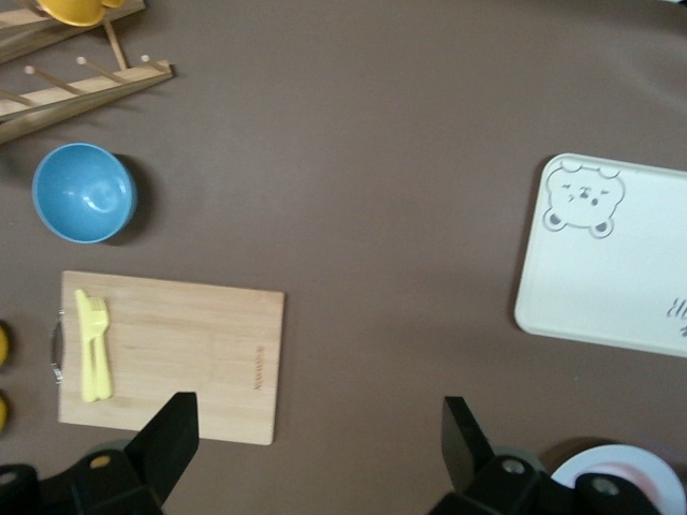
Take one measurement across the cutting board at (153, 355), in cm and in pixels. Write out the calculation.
Real span ≈ 32.8 cm
Edge pixels: (64, 347), (278, 368)
Span in the image = √((278 - 64)² + (368 - 347)²) = 215 px
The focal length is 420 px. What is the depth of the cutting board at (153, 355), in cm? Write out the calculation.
Distance = focal length · real span / span in the image = 420 · 32.8 / 215 = 64.1 cm
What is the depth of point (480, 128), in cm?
59.7
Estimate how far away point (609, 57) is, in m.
0.585
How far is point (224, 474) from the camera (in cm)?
65.1
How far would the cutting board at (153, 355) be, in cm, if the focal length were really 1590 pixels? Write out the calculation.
Distance = focal length · real span / span in the image = 1590 · 32.8 / 215 = 242.6 cm
